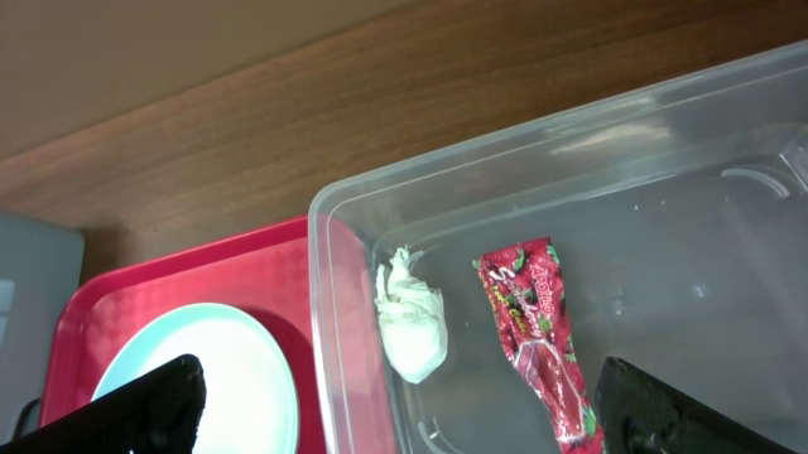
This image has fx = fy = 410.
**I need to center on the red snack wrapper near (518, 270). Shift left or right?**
right

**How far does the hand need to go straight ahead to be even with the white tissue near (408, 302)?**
6.2 in

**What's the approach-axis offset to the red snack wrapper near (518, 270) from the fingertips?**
6.8 in

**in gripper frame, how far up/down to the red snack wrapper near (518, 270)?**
down by 2.9 in

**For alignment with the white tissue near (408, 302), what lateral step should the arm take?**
right by 0.2 in

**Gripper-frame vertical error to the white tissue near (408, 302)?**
down by 3.5 in

